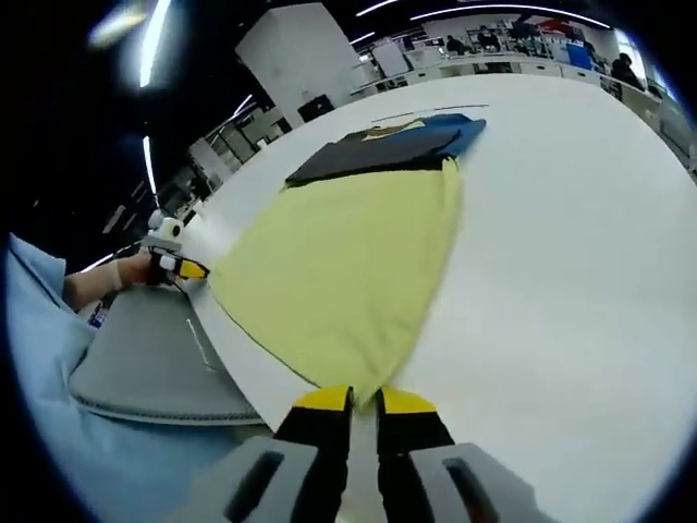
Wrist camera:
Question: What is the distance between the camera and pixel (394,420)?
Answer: 0.074 meters.

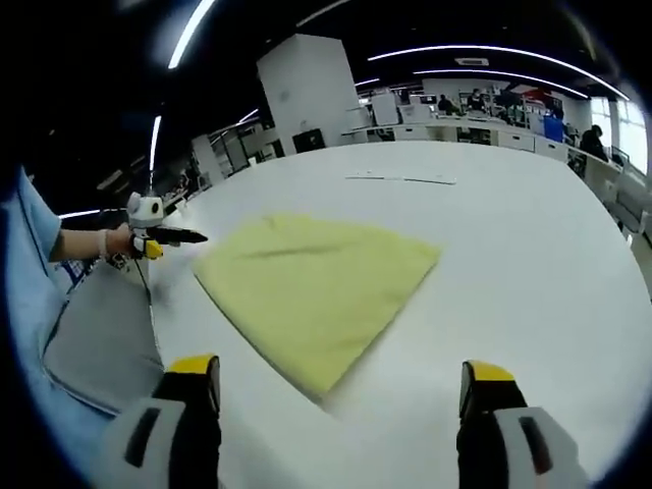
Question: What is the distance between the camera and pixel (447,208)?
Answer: 0.304 meters.

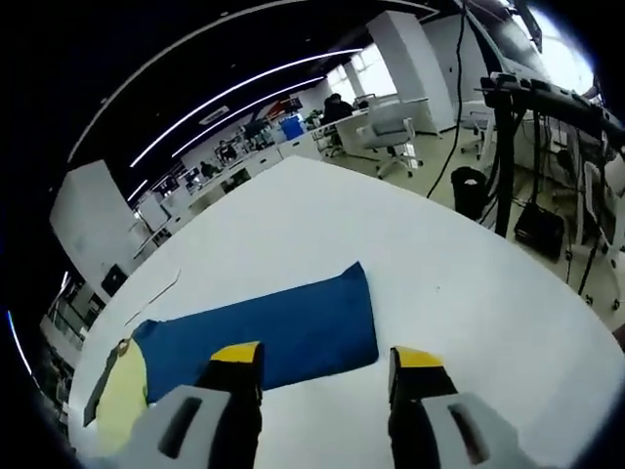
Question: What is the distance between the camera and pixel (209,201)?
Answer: 2.570 meters.

